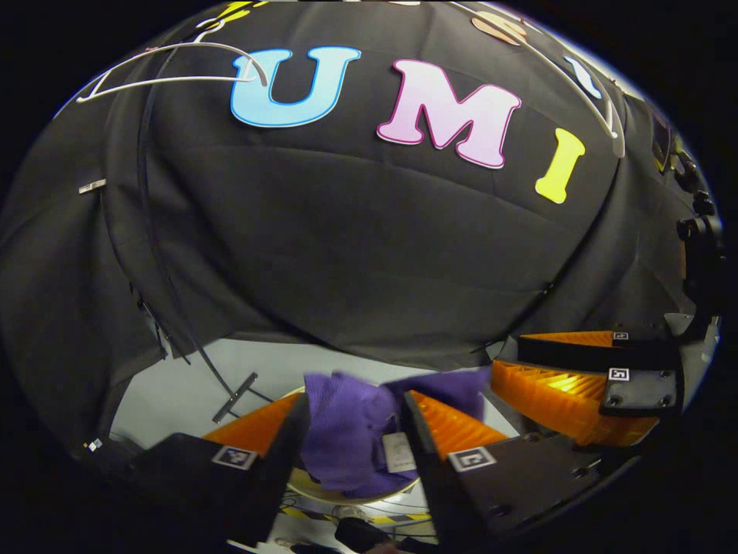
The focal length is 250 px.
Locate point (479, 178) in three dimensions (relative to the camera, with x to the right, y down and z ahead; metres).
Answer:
(0.257, -0.257, 0.487)

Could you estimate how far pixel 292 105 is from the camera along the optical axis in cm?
38.0

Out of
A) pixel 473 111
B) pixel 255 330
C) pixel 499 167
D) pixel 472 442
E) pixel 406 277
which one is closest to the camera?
pixel 472 442

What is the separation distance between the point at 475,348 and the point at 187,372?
1.14 metres

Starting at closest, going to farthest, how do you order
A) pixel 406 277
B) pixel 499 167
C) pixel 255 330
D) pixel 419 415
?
pixel 419 415 < pixel 499 167 < pixel 406 277 < pixel 255 330

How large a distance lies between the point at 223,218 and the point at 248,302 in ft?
1.03

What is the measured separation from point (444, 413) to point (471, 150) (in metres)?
0.56

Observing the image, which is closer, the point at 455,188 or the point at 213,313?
the point at 455,188

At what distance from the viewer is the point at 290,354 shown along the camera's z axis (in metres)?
0.81

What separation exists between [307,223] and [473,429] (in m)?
0.54

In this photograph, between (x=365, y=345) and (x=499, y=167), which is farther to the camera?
(x=365, y=345)

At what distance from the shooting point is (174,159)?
0.40 meters

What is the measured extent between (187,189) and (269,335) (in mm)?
600

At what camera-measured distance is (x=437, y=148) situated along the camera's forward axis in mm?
449

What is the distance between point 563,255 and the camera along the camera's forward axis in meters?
0.62

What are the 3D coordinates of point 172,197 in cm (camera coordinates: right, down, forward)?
(-51.4, -24.4, 46.3)

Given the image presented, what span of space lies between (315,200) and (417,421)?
0.51 m

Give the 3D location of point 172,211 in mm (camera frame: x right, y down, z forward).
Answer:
(-529, -208, 487)

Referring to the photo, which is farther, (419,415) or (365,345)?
(365,345)

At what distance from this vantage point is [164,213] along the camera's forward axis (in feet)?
1.59

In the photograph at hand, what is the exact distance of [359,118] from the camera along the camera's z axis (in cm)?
41.0

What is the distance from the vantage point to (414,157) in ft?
1.51

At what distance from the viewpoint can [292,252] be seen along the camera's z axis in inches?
23.16
